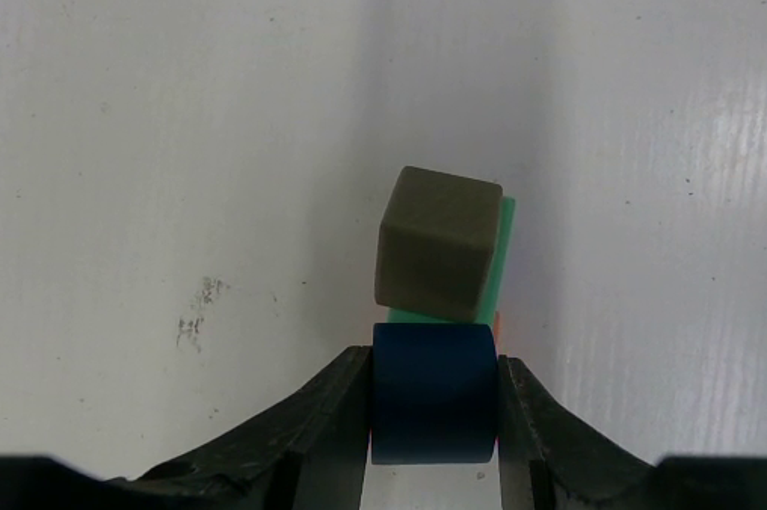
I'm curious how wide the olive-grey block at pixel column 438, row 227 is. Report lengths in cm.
Probably around 2.9 centimetres.

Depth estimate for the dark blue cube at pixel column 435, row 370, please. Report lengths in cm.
Maybe 14.4 centimetres.

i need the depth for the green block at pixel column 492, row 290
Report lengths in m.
Roughly 0.167 metres.

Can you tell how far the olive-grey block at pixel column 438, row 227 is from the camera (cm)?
About 14.8 centimetres from the camera.

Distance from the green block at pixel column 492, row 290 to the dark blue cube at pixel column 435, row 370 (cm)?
My estimate is 3.4 centimetres.

